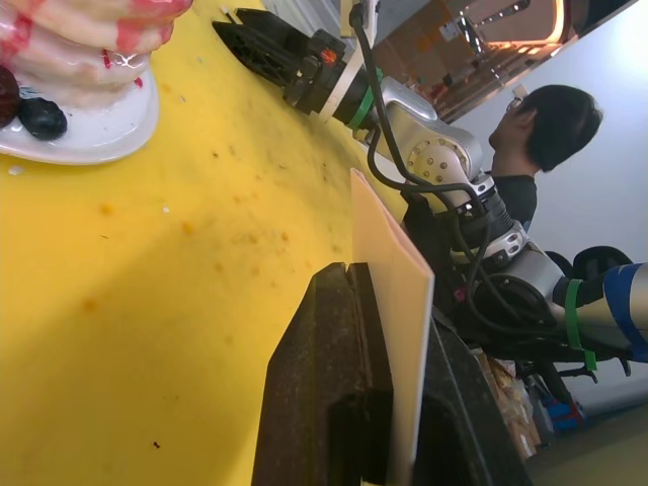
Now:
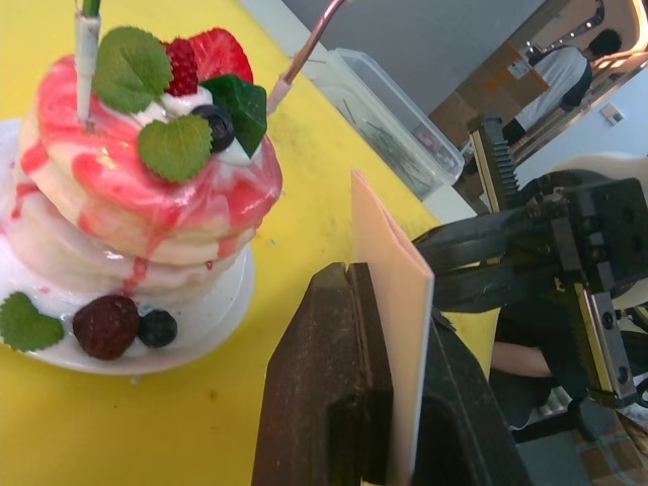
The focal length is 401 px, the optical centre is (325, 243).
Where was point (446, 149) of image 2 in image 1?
hidden
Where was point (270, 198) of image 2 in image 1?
[182, 4]
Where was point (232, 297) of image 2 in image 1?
[133, 122]
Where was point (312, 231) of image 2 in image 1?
[227, 104]
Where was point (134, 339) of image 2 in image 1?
[14, 118]
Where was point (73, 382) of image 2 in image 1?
out of view
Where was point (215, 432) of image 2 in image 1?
[105, 240]
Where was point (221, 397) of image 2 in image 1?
[114, 213]
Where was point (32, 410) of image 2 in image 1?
out of view
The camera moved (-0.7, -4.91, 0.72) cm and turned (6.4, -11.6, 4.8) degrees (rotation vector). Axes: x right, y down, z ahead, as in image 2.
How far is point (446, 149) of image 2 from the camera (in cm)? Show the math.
Match in image 1: hidden, so can't triangulate
Estimated depth: about 52.5 cm
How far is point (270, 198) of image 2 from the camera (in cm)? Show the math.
Match in image 1: (182, 4)
Lens distortion: small
Without the rotation = (182, 4) rotated by (-6.4, 11.6, -4.8) degrees = (258, 79)
Parallax in y = 79 - 198 = -119 px
Pixels from centre = 79 - 243 = -164 px
Depth = (focal length * move down - pixels from centre * move ahead) / parallax = (401 * (-4.91) - (-164) * 0.72) / (-119) = (-1968.91 - (-118.08)) / (-119) = -1850.83 / (-119) = 15.6 cm
